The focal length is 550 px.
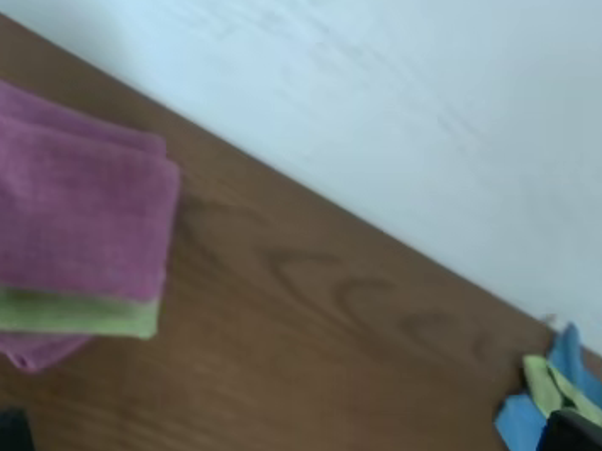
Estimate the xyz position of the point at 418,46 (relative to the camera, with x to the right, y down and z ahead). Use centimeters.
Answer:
(10.4, -16.0, 50.0)

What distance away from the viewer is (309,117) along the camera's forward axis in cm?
57.2

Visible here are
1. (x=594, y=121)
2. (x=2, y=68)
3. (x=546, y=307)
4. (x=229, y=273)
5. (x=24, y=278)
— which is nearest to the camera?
(x=24, y=278)

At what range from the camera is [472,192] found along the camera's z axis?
0.652 metres

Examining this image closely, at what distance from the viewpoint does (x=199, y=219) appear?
51.3 centimetres

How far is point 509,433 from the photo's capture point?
693 millimetres

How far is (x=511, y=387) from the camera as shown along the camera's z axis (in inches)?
29.30

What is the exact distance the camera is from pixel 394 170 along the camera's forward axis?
2.060 ft

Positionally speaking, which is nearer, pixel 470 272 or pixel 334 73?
pixel 334 73

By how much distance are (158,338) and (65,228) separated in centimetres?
14.5

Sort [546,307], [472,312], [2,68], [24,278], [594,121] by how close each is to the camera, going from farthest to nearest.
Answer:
[546,307] → [472,312] → [594,121] → [2,68] → [24,278]

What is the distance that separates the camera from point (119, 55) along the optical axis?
506mm

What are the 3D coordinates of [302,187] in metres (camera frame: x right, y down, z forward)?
(0.001, -0.042, 0.618)

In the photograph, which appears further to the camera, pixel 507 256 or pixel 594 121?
pixel 507 256

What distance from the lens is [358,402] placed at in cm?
56.1

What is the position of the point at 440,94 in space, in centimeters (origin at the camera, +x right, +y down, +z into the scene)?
(13.4, -12.7, 54.1)

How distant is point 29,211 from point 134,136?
3.36 inches

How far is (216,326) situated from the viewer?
48.4cm

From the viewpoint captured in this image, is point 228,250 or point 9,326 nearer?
point 9,326

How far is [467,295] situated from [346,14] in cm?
43.1

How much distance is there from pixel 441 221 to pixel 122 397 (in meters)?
0.446

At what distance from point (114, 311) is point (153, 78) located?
251 millimetres

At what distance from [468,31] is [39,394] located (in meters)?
0.449
